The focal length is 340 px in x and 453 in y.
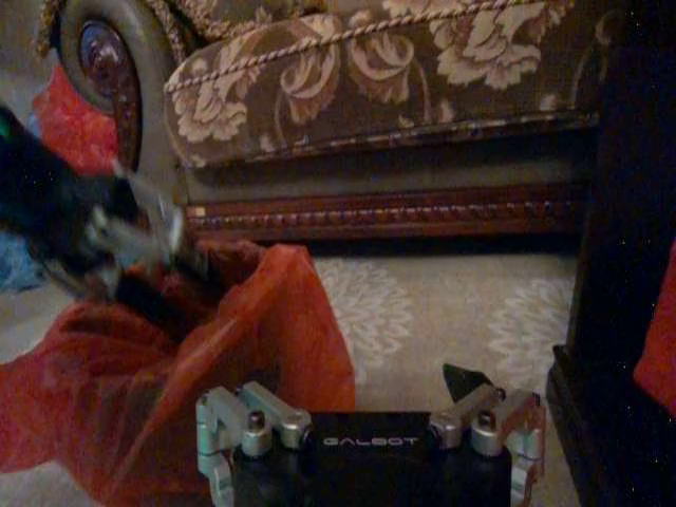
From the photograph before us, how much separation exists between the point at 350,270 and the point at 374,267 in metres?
0.07

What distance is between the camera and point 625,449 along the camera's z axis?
0.38 meters

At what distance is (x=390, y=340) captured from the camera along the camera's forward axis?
711 mm

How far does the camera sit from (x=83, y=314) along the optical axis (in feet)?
1.12

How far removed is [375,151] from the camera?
82.5cm

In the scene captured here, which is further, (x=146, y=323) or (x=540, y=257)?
(x=540, y=257)

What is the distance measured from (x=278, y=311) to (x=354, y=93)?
50.2 cm

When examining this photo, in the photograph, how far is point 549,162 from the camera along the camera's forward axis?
0.77 metres

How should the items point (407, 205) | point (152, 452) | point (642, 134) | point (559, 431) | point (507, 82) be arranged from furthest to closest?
point (407, 205), point (507, 82), point (559, 431), point (642, 134), point (152, 452)

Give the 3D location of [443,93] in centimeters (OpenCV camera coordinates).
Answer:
(20.2, -24.9, 68.3)

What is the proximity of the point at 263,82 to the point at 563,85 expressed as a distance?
0.60 m

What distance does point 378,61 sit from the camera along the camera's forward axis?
70.0 cm

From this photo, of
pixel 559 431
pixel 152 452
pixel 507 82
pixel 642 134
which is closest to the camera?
pixel 152 452

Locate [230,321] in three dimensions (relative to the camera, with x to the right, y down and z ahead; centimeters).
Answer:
(-9.4, 4.0, 29.1)

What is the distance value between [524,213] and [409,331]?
0.35 m

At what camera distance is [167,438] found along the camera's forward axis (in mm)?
254

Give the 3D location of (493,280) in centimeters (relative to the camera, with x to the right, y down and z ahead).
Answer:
(36.8, 3.8, 82.9)

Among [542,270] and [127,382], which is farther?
[542,270]

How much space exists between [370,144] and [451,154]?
0.20m

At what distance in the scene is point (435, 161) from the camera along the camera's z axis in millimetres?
813

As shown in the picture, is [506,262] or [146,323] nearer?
[146,323]

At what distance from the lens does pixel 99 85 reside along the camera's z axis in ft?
2.95

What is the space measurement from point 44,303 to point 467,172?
121.7 centimetres
